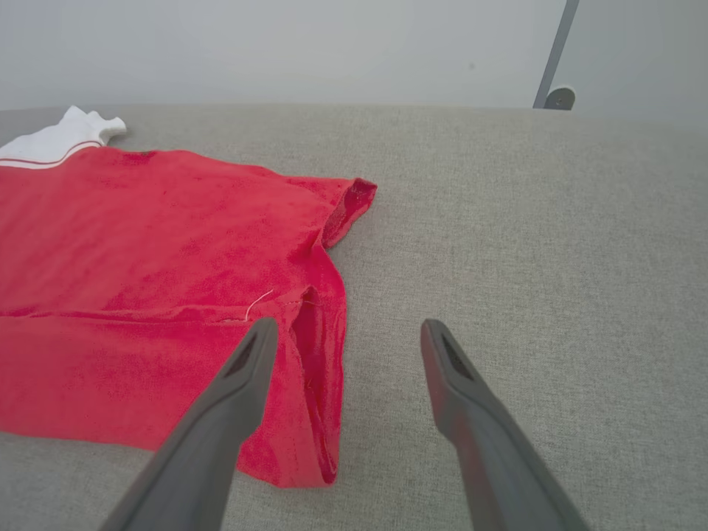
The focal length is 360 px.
From where the picture was taken, the spot at pixel (29, 445) is about 0.202 metres away.
The segment joining the spot at pixel (376, 346) and the spot at pixel (7, 287) has a length of 0.281 metres.
From the lens, the spot at pixel (324, 408) is about 0.192 metres away.
The distance between the lens and the spot at pixel (7, 287) is 0.259 metres.
Measured point to point, the spot at pixel (678, 221) and the spot at pixel (296, 281) are 0.288 metres apart.
The distance separating the spot at pixel (324, 408) and the spot at pixel (29, 445) is roughly 0.185 metres.
The photo places the spot at pixel (296, 281) at a depth of 0.228 metres.
